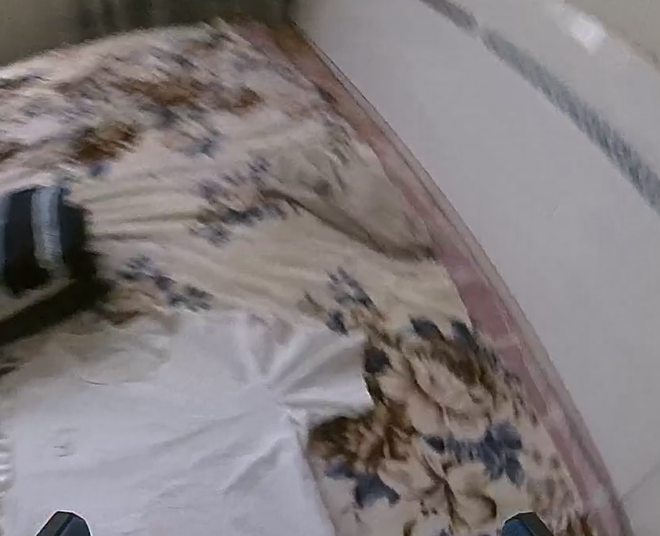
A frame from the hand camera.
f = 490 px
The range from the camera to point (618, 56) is 59 centimetres.
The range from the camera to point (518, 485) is 59 centimetres.
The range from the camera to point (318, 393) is 63 centimetres.
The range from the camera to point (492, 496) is 57 centimetres.
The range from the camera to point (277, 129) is 100 centimetres.
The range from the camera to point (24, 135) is 94 centimetres.
